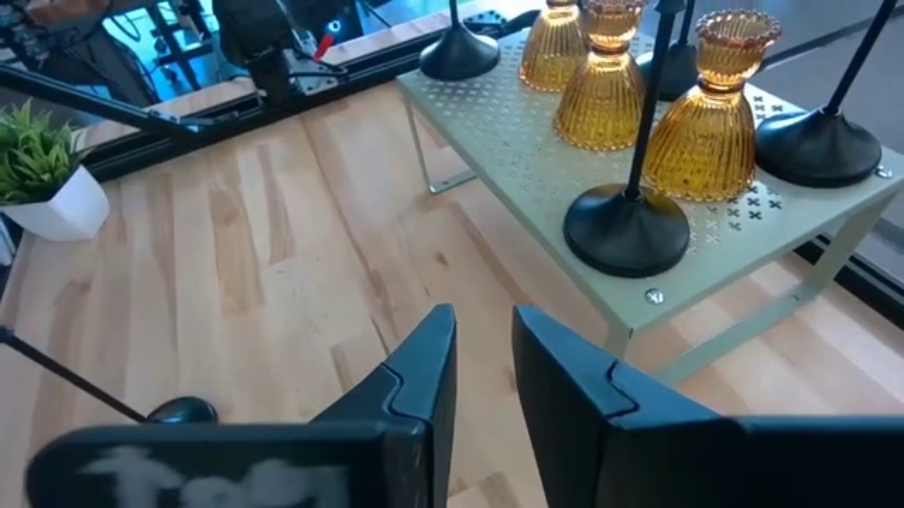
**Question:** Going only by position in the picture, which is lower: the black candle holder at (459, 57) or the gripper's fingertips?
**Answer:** the gripper's fingertips

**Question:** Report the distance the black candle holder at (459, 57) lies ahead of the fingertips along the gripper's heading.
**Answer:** 13.4 inches

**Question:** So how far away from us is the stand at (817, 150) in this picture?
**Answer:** 10.4 inches

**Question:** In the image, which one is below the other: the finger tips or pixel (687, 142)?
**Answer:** the finger tips

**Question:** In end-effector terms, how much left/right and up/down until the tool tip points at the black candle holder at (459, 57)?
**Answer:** 0.1 inches left, then 2.9 inches up

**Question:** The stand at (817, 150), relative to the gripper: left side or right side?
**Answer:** right

